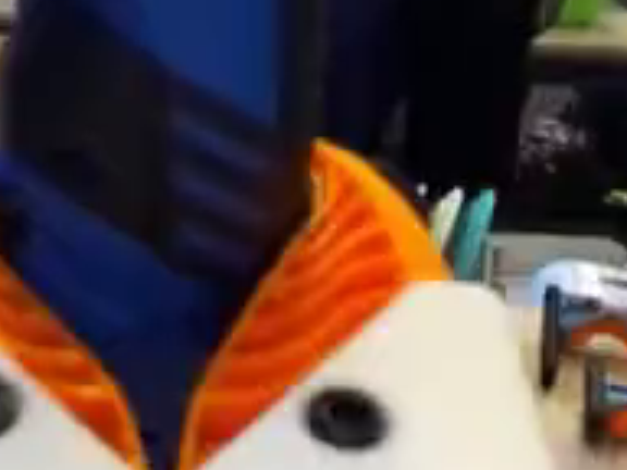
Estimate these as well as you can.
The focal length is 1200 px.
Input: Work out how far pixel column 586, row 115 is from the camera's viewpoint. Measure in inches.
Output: Around 115.7 in.
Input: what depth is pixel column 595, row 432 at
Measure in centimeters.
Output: Around 77.1 cm.
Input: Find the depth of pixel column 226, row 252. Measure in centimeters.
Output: Around 16.5 cm.
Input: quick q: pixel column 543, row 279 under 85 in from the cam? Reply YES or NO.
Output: YES.
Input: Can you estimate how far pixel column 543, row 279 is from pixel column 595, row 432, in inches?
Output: Around 8.0 in.
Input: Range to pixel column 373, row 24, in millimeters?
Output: Around 1738 mm.
